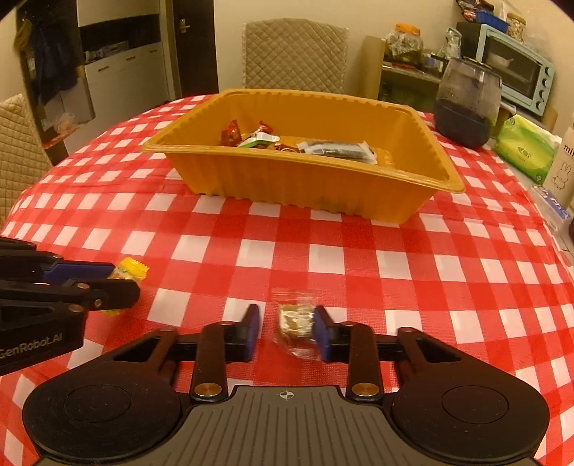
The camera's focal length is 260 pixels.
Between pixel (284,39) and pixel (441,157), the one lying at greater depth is pixel (284,39).
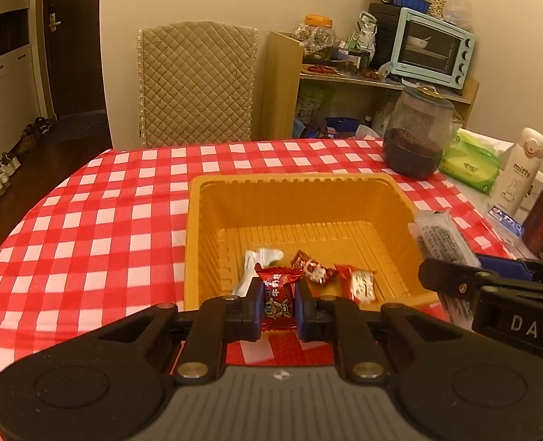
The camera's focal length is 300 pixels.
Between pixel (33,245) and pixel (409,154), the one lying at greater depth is pixel (409,154).
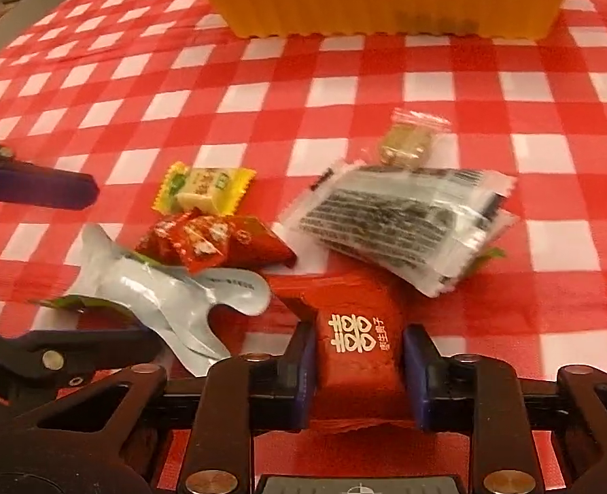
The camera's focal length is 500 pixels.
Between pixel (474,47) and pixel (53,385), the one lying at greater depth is pixel (474,47).
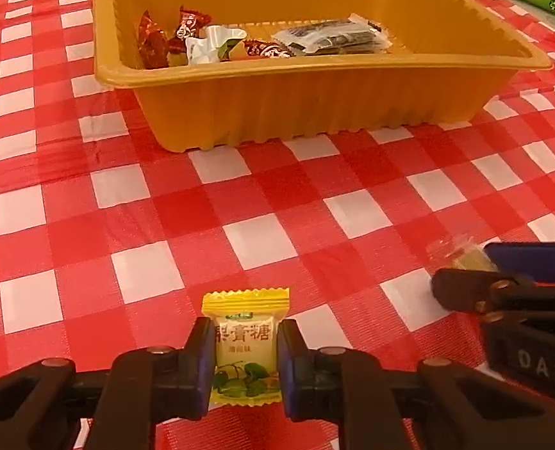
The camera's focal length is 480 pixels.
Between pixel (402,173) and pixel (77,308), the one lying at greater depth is pixel (402,173).
